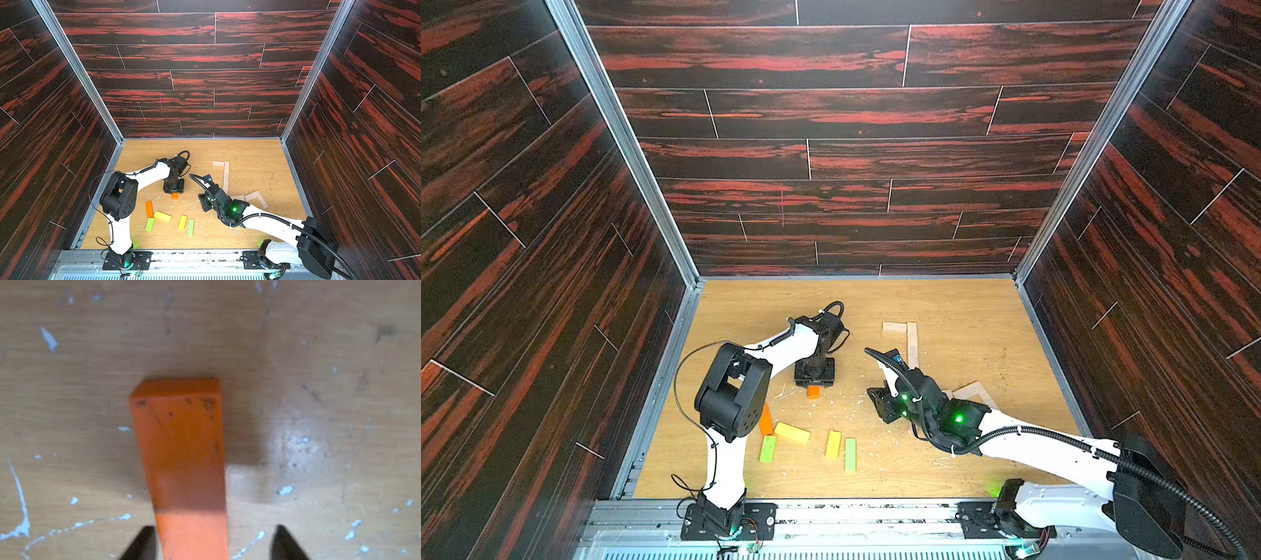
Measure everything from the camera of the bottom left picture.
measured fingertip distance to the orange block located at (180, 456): 4 centimeters
